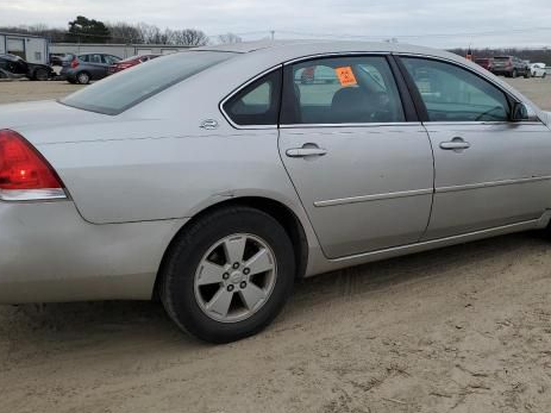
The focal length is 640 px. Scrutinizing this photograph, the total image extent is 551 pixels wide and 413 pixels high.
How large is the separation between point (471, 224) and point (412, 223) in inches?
21.6

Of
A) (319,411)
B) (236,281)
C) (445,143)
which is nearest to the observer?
(319,411)

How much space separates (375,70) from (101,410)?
7.75 ft

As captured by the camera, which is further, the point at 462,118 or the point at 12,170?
the point at 462,118

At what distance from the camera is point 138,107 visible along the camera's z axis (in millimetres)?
3133

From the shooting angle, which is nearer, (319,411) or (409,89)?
(319,411)

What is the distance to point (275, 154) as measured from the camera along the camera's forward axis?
10.6 ft

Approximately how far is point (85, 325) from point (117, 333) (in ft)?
0.74

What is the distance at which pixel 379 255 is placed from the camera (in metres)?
3.77

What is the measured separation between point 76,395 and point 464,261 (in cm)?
277

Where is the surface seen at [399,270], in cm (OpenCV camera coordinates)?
(84, 43, 431)

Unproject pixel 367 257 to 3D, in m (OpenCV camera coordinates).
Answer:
(0.53, 0.30, 3.72)

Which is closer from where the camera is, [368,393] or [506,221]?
[368,393]

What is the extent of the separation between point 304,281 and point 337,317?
0.62 m

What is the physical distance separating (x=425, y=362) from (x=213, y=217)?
1.24 m

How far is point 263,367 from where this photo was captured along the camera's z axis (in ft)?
10.1

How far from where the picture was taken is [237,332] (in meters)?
3.28

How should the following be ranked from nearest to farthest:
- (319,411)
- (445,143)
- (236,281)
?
(319,411)
(236,281)
(445,143)

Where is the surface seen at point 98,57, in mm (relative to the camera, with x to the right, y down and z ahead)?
(-8049, -6764, 29109)

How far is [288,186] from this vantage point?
3.26 m

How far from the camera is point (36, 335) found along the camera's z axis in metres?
3.45

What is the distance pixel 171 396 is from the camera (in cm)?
285

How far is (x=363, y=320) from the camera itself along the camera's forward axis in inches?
140
